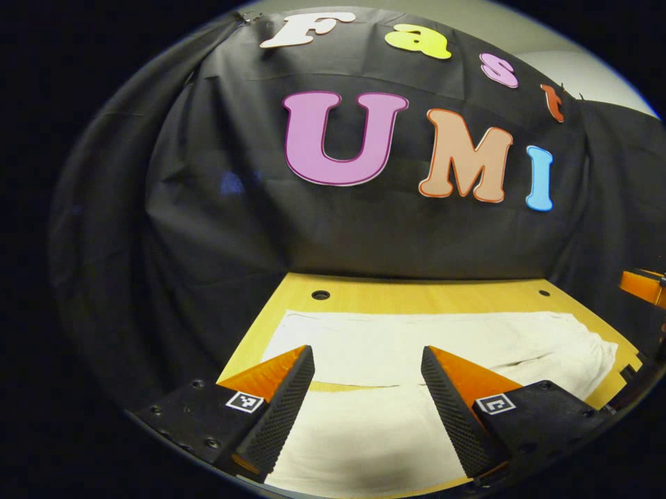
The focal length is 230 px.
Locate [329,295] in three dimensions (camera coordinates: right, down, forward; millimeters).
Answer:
(-13, 140, 585)

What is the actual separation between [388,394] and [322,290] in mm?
376

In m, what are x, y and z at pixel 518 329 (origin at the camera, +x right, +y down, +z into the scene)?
(0.465, 0.239, 0.386)

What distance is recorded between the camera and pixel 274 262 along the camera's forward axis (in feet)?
2.197

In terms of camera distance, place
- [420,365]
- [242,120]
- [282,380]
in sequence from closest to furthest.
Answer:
[282,380] < [420,365] < [242,120]

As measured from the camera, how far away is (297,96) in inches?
17.74

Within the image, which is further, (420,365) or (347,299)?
(347,299)

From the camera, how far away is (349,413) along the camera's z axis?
24.1 cm

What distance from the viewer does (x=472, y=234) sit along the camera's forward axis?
22.71 inches

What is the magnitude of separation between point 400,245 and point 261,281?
0.447 meters

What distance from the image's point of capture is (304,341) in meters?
0.411

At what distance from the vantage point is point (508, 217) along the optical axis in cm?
53.1

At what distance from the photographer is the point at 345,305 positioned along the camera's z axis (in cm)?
54.0

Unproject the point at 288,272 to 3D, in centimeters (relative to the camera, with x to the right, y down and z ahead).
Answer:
(-14.5, 8.3, 69.9)

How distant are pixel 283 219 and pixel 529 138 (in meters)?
0.828

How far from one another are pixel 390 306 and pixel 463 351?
0.229 metres

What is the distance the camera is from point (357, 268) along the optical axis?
0.662 metres

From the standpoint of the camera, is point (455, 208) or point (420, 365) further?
point (455, 208)

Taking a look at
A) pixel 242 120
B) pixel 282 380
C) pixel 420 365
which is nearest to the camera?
pixel 282 380

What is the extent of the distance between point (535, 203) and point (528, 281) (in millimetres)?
384

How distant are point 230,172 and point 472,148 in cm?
67.2

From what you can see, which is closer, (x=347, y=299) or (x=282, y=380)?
(x=282, y=380)

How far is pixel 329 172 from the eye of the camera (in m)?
0.534
